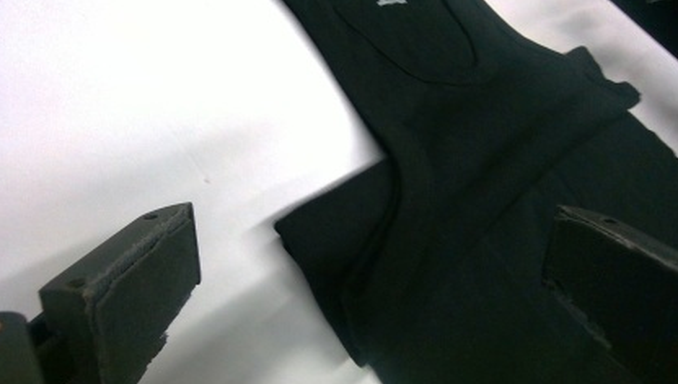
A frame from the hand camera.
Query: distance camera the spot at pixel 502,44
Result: About 0.305 m.
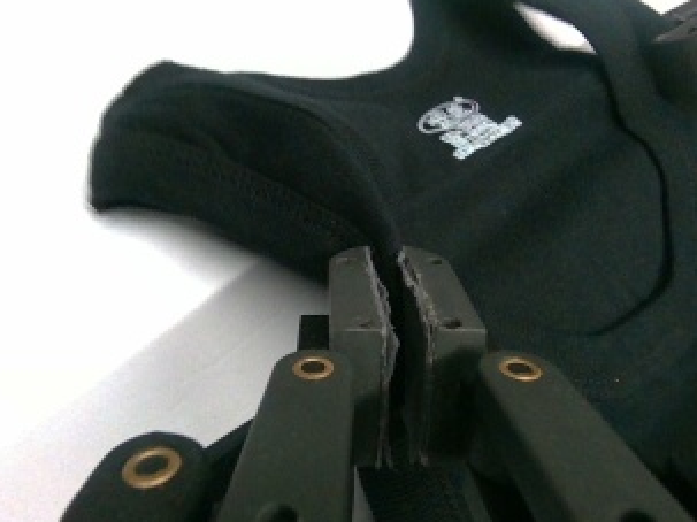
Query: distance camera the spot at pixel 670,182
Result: About 0.185 m.
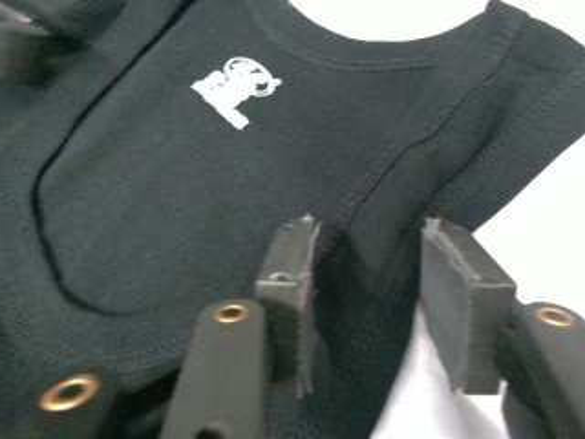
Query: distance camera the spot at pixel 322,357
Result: About 0.087 m.
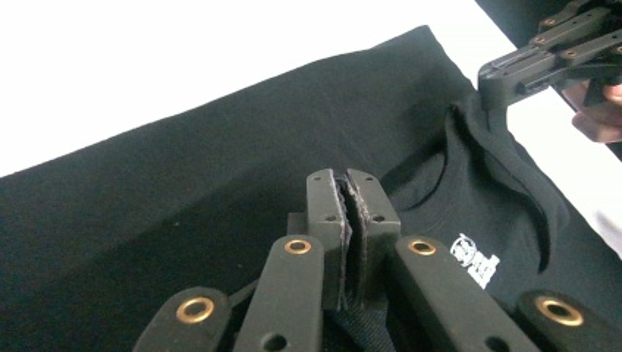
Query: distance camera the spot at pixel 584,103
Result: About 0.213 m.
